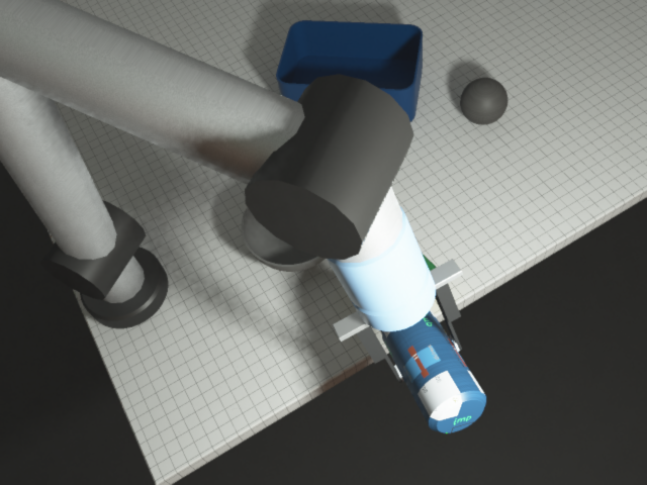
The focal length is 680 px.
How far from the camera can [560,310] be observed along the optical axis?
171.7 centimetres

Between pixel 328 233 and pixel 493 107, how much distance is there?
632 millimetres

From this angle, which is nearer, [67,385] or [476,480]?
[476,480]

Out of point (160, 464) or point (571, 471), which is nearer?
point (160, 464)

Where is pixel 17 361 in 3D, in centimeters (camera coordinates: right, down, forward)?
(-82.0, 31.9, 181.7)

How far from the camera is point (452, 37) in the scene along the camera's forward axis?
117.6 cm

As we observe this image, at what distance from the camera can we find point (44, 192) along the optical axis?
688mm

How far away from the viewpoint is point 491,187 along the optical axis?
1.008 metres

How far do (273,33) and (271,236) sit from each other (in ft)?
1.439

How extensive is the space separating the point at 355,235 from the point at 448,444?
1248 millimetres

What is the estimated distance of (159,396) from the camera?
0.897 meters

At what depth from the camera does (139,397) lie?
0.900 meters

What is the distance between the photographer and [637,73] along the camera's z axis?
42.86 inches

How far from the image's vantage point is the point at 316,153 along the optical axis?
446mm

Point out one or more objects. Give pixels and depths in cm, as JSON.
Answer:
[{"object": "jar", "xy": [436, 375], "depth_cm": 65.9}, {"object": "bin", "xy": [354, 57], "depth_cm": 117.2}, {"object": "ball", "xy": [483, 101], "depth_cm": 101.3}]

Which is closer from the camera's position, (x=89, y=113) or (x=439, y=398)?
(x=89, y=113)

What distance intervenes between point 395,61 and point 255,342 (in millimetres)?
549

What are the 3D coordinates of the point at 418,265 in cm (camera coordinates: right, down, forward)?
(7.8, 1.9, 55.9)
